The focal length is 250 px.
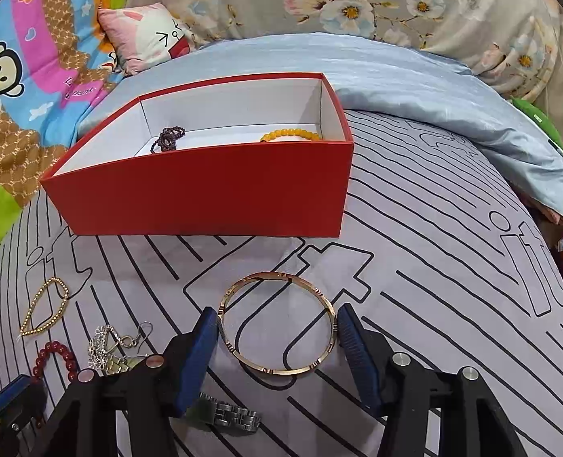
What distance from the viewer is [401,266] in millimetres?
137

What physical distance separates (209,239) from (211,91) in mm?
192

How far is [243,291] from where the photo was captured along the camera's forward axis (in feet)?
0.436

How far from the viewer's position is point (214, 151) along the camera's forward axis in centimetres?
11.3

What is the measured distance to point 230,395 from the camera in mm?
95

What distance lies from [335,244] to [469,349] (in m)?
0.105

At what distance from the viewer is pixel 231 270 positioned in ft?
0.466

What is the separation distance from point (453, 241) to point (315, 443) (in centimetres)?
15.4

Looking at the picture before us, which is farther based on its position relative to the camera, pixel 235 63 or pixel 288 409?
pixel 235 63

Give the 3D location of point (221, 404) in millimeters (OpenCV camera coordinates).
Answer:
(-26, 76, 87)

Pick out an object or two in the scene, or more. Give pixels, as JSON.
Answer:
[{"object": "rose-gold bangle", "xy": [276, 328]}]

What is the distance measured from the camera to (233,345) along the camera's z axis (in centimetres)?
11.2

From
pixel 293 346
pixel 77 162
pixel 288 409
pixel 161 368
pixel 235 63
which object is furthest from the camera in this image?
pixel 235 63

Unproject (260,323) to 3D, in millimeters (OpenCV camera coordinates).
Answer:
(-10, 48, 120)

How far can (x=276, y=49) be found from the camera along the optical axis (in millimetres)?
622

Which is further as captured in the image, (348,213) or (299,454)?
(348,213)

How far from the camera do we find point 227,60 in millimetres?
502

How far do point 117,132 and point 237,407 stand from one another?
11.18 inches
